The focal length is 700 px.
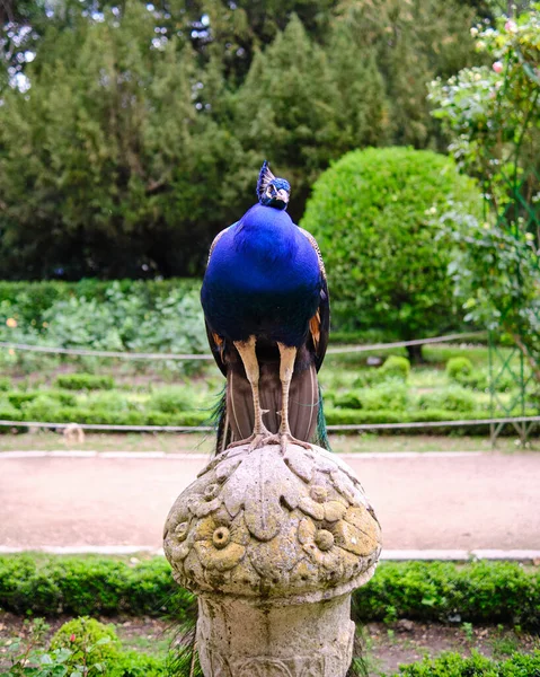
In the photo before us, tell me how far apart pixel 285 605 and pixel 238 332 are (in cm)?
86

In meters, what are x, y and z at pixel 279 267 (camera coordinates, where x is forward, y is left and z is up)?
(2.15, -0.03, 0.22)

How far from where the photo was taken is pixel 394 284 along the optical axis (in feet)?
35.3

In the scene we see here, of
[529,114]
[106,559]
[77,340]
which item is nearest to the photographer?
[106,559]

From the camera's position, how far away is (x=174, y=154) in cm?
1419

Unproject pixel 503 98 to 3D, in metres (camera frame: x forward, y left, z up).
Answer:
(5.79, -1.93, 1.99)

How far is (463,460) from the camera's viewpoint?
6.50 metres

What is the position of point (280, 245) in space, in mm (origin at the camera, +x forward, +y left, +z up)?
(2125, -31, 283)

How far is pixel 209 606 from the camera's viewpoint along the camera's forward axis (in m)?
2.16

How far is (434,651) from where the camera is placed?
3.62 m

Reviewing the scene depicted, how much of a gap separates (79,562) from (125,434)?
3673mm

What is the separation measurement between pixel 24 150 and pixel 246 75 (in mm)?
5318

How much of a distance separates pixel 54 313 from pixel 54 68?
22.3 ft

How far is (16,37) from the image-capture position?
16.6m

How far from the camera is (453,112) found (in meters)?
6.22

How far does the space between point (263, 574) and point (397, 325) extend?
9706mm

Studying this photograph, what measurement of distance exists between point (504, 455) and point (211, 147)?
381 inches

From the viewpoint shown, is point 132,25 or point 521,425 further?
point 132,25

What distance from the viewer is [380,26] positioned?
1593cm

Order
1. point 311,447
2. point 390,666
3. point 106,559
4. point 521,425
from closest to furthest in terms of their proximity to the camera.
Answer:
point 311,447
point 390,666
point 106,559
point 521,425

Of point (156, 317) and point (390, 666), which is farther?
point (156, 317)

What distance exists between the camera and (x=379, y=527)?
7.41 ft

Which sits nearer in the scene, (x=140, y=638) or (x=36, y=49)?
(x=140, y=638)
